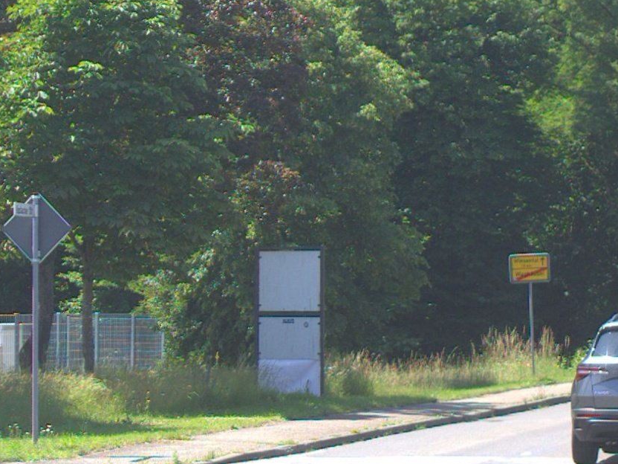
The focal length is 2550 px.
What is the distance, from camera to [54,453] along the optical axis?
27429mm

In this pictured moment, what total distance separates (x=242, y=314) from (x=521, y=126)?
23419 millimetres

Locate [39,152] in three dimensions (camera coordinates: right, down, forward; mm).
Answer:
(-4078, -1197, 38511)

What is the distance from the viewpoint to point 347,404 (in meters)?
38.6

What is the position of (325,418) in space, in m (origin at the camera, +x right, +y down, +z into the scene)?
(0.24, 2.60, 35.75)

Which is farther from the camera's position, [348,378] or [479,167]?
[479,167]

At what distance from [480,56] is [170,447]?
171 feet

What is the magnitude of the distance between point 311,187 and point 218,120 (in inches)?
368

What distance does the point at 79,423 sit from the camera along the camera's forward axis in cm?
3299

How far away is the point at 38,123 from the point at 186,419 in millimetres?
6093

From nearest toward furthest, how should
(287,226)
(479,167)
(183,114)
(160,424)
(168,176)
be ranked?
(160,424), (168,176), (183,114), (287,226), (479,167)

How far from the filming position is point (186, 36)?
39.3 m

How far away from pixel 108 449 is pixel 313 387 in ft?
43.4

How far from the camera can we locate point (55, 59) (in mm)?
38029

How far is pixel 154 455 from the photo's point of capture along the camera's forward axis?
27997 millimetres

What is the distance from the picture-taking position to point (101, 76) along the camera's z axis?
1499 inches

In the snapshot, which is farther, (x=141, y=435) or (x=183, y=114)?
(x=183, y=114)

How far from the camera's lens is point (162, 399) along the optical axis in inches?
1442

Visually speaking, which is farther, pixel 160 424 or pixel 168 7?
pixel 168 7

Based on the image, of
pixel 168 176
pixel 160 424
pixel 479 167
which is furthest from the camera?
pixel 479 167

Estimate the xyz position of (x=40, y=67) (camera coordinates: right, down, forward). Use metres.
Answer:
(-4.03, -2.45, 38.13)

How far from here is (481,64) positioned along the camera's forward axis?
262 feet

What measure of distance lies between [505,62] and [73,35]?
141 feet
